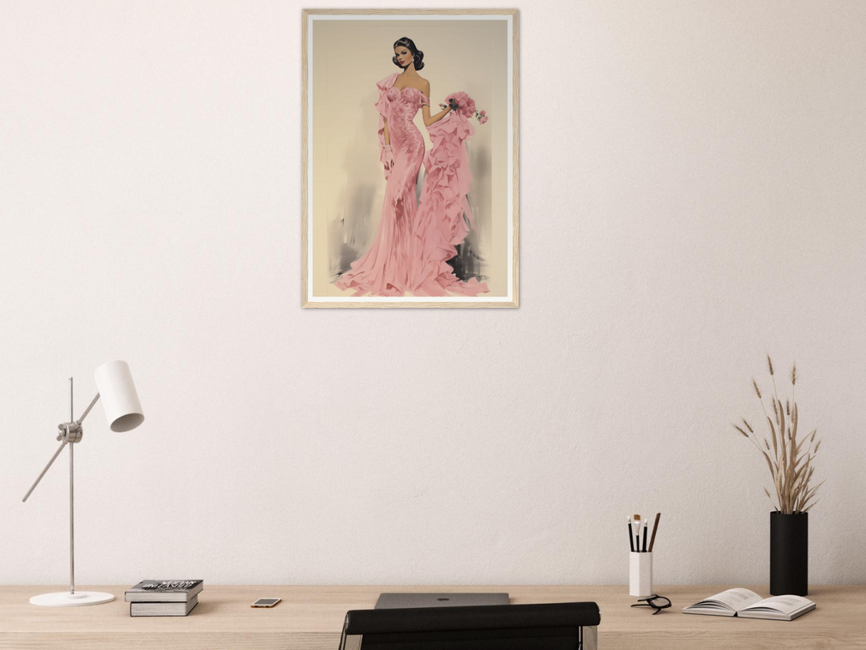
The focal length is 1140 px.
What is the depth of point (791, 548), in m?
2.754
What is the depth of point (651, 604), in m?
2.680
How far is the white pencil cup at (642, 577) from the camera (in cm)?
275.8
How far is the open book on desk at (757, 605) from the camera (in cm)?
258.6
